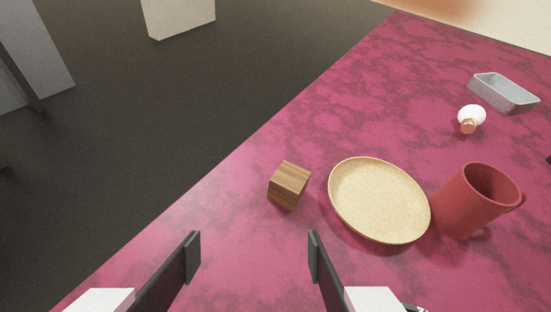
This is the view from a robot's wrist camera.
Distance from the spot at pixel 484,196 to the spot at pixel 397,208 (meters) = 0.107
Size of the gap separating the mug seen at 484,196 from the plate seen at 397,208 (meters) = 0.005
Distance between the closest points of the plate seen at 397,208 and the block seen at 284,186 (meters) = 0.030
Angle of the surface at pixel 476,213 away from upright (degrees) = 0
